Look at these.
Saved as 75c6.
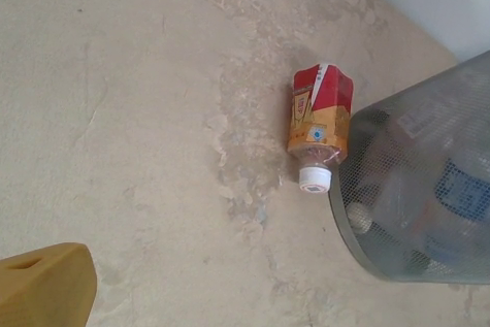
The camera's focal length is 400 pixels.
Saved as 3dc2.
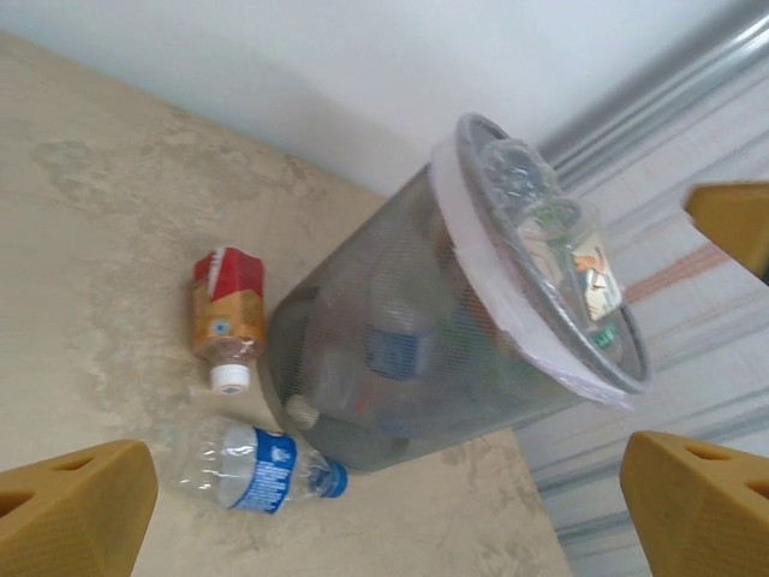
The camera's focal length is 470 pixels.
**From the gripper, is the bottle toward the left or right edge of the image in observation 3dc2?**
left

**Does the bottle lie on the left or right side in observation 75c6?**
right

